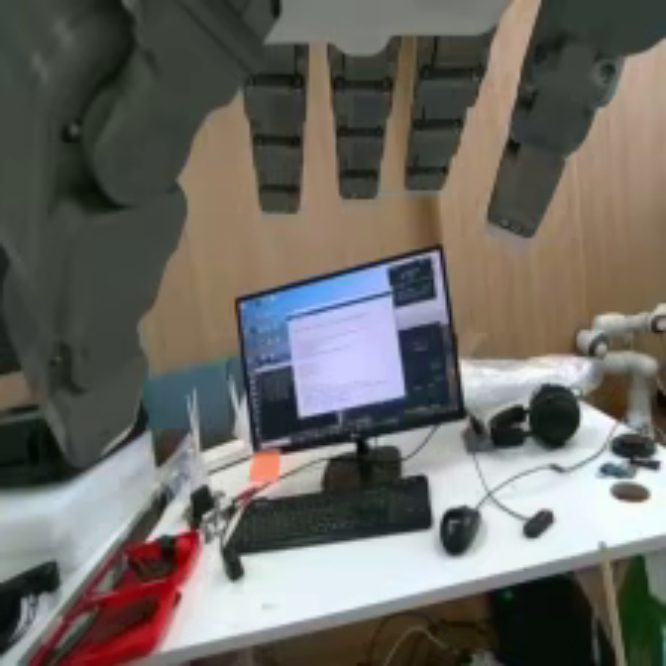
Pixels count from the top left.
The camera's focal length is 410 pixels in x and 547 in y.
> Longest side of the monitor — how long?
Approximately 52.5 centimeters
